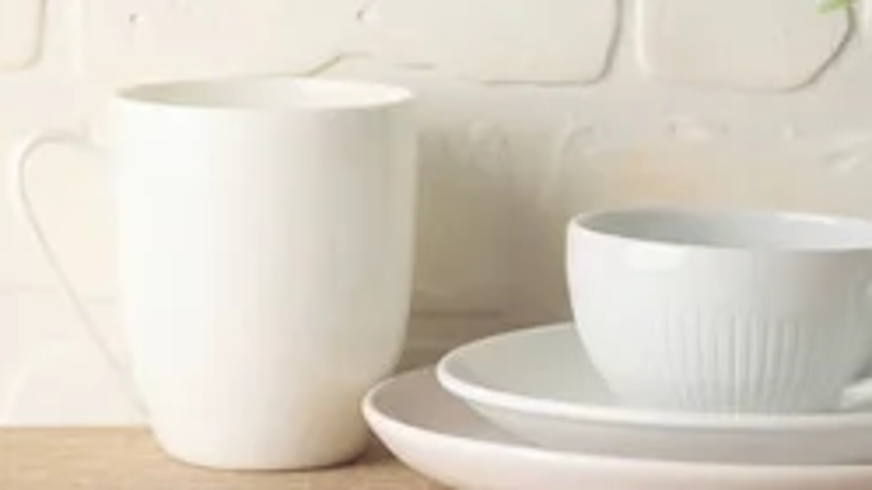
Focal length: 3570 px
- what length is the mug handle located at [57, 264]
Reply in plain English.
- Somewhere around 8.5 cm.
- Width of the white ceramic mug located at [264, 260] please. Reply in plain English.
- I'd estimate 10.8 cm.
